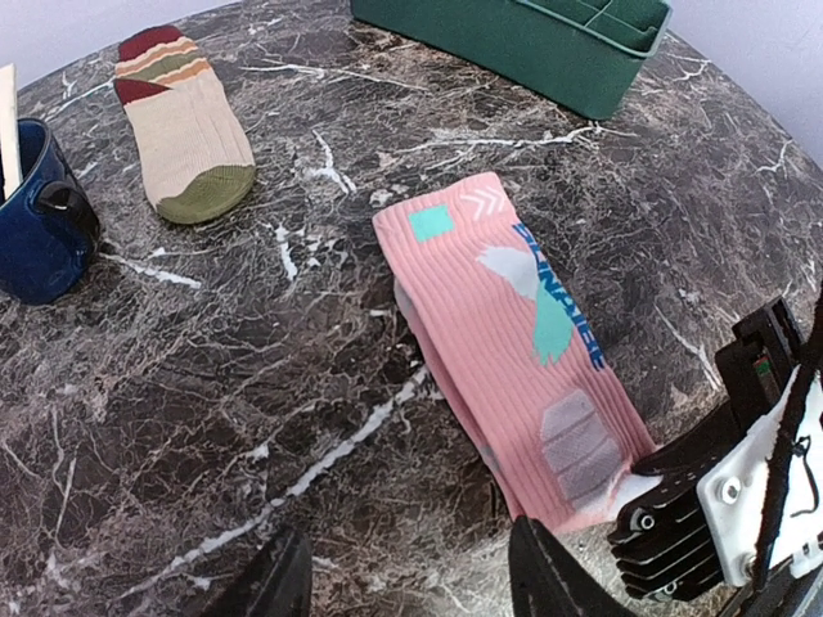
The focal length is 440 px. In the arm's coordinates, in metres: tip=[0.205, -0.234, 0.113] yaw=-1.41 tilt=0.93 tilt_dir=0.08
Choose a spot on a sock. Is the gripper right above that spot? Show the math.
Sock: at (193, 144)
Where the gripper would land: (384, 538)
Error right in the picture ~ -0.139 m
Error up in the picture ~ 0.244 m
Picture right, in the arm's axes = (cos(yaw), sin(yaw)) = (cos(-1.41), sin(-1.41)) = (0.160, -0.987)
Picture up, in the arm's axes = (-sin(yaw), cos(yaw)) = (0.987, 0.160)
Move = error right * picture right + error up * picture up = -0.139 * (0.160, -0.987) + 0.244 * (0.987, 0.160) = (0.219, 0.176) m
Goal = tip + move = (0.205, -0.234) + (0.219, 0.176) = (0.424, -0.058) m
Length of the move = sqrt(0.219**2 + 0.176**2) = 0.281 m
Lined up (within 0.02 m)? 0.281 >= 0.02, so no
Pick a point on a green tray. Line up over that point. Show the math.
Green tray: at (579, 52)
Where the gripper would land: (384, 538)
Error right in the picture ~ 0.148 m
Error up in the picture ~ 0.317 m
Picture right, in the arm's axes = (cos(yaw), sin(yaw)) = (cos(-1.41), sin(-1.41)) = (0.160, -0.987)
Picture up, in the arm's axes = (-sin(yaw), cos(yaw)) = (0.987, 0.160)
Move = error right * picture right + error up * picture up = 0.148 * (0.160, -0.987) + 0.317 * (0.987, 0.160) = (0.337, -0.095) m
Goal = tip + move = (0.205, -0.234) + (0.337, -0.095) = (0.542, -0.329) m
Length of the move = sqrt(0.337**2 + (-0.095)**2) = 0.350 m
Lined up before moving (within 0.02 m)? 0.350 >= 0.02, so no
